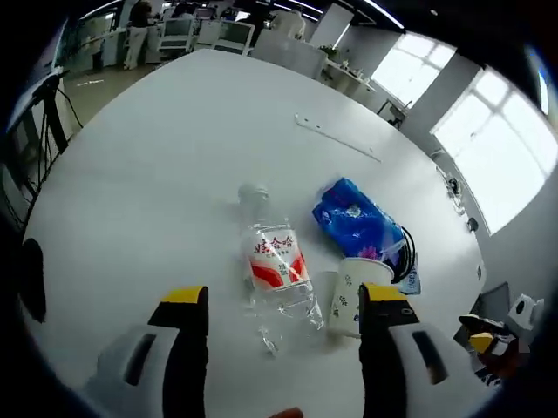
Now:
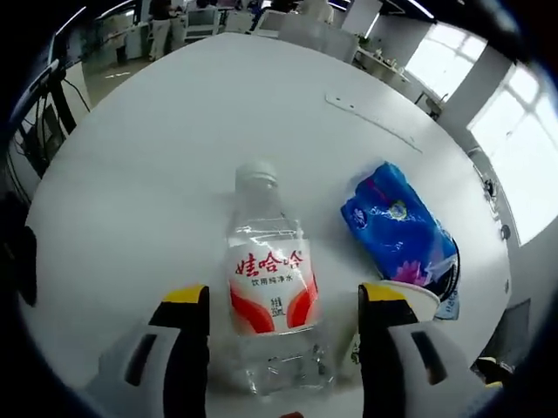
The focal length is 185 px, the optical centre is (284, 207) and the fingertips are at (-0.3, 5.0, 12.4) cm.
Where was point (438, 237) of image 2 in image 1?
[387, 227]
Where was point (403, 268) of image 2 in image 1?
[362, 252]
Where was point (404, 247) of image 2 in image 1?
[361, 236]
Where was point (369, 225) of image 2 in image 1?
[333, 221]
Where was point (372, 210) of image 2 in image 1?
[335, 211]
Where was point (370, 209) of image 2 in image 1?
[333, 210]
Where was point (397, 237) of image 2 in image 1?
[355, 229]
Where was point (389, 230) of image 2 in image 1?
[348, 224]
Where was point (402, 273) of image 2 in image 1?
[362, 255]
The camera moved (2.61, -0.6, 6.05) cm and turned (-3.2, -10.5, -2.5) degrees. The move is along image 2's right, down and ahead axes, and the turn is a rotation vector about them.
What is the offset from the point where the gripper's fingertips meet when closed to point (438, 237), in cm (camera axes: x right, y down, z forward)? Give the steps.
Match in image 1: (387, 227)
Lens distortion: too large to triangulate
Depth ≈ 13.5 cm
Right of the camera ≈ 15.5 cm
Down from the camera ≈ 3.0 cm
From the fingertips = (right, down, depth) - fingertips = (15.5, 3.0, 13.5) - (-0.3, 5.0, 12.4) = (15.8, -2.0, 1.1) cm
Between the fingers? no
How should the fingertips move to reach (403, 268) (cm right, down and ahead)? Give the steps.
Match in image 1: (362, 252)
Lens distortion: too large to triangulate
Depth ≈ 14.0 cm
Right of the camera ≈ 11.2 cm
Down from the camera ≈ 5.8 cm
From the fingertips = (right, down, depth) - fingertips = (11.2, 5.8, 14.0) - (-0.3, 5.0, 12.4) = (11.5, 0.8, 1.6) cm
Between the fingers? no
